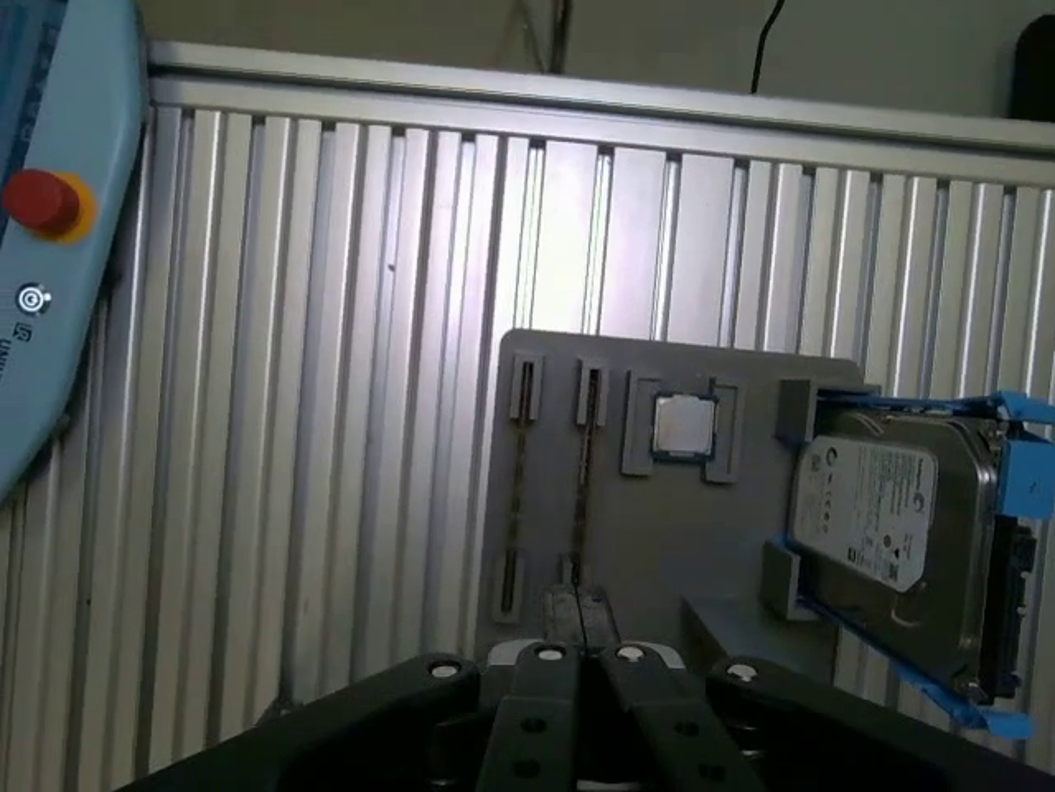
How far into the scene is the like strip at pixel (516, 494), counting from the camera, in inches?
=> about 14.3 inches
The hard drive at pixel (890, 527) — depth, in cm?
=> about 27.4 centimeters
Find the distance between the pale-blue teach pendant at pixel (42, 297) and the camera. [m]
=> about 0.333 meters
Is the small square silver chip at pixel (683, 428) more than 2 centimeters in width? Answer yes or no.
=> yes
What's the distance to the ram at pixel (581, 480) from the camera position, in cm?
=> about 36.4 centimeters
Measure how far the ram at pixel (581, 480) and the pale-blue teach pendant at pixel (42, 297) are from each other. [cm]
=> about 29.9 centimeters
